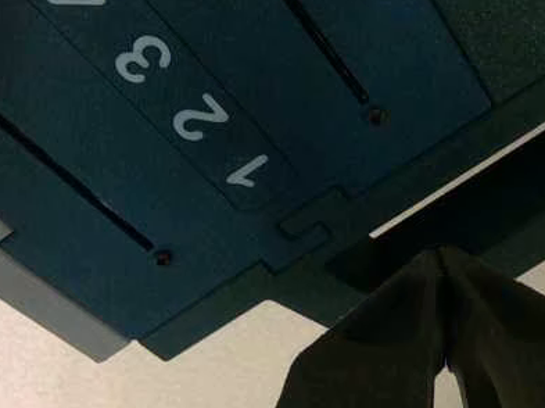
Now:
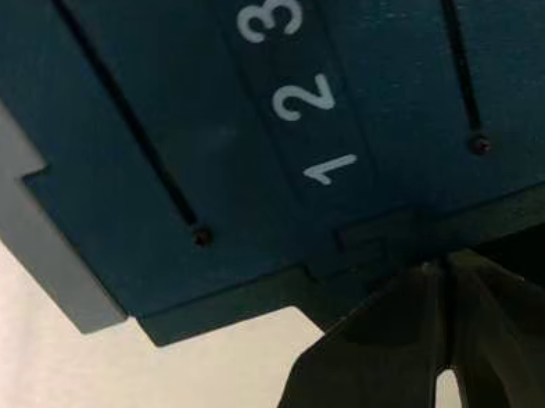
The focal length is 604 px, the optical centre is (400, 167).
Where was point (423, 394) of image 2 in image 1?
on the gripper
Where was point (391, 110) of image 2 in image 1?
moved
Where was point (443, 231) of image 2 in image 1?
moved
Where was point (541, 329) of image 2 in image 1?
on the gripper
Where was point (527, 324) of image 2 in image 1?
on the gripper
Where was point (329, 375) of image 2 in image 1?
on the gripper
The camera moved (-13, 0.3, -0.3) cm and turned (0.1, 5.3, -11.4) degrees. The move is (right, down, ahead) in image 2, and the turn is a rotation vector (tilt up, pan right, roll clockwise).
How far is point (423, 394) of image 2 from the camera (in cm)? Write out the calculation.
In image 1: it moves with the camera, so can't triangulate
Depth by eye ~ 7.5 cm
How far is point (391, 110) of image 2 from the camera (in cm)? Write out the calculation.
In image 1: it moved, so can't triangulate
Depth by eye ~ 10.8 cm
